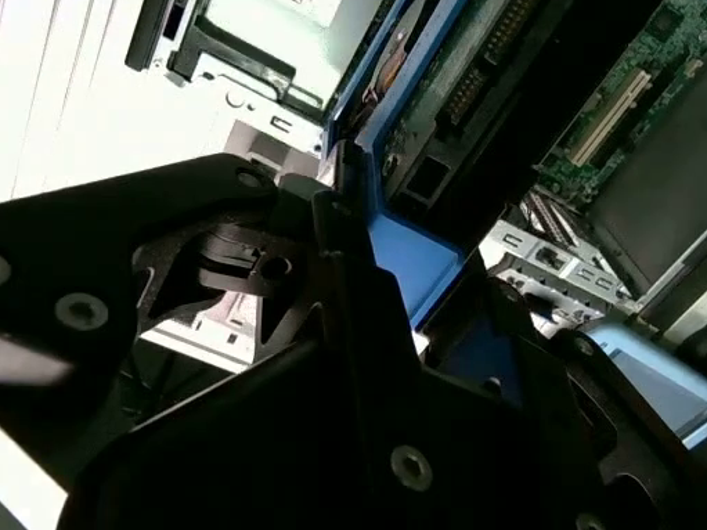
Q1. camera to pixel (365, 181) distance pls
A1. ~141 millimeters.

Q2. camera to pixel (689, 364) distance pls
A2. ~579 millimeters.

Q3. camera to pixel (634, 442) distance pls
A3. ~105 millimeters.

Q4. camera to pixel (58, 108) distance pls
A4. ~454 millimeters.

